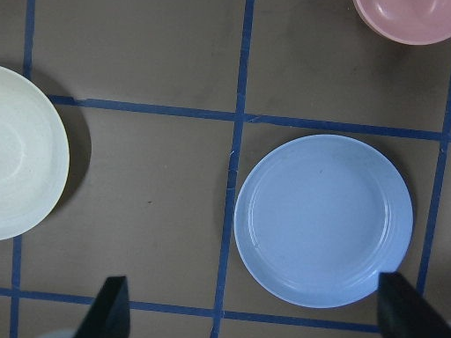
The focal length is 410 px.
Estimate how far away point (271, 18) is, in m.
0.46
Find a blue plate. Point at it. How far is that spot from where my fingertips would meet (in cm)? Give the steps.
Where the fingertips would meet: pixel (251, 286), depth ≈ 16.0 cm
Blue plate: pixel (322, 215), depth ≈ 48.1 cm
Forward = object depth - fingertip depth = 48.1 - 16.0 = 32.1 cm
Right of the fingertips ≈ 10.6 cm
Down from the fingertips ≈ 3.6 cm
Distance = sqrt(forward^2 + right^2 + down^2) = sqrt(32.1^2 + 10.6^2 + 3.6^2) = 34.0 cm
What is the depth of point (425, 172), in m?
0.48
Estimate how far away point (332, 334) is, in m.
0.50
